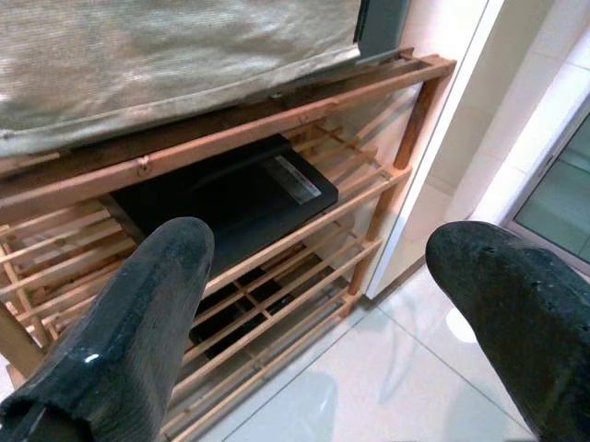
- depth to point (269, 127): 33.5 centimetres
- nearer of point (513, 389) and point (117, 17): point (513, 389)
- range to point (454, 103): 55.8 centimetres
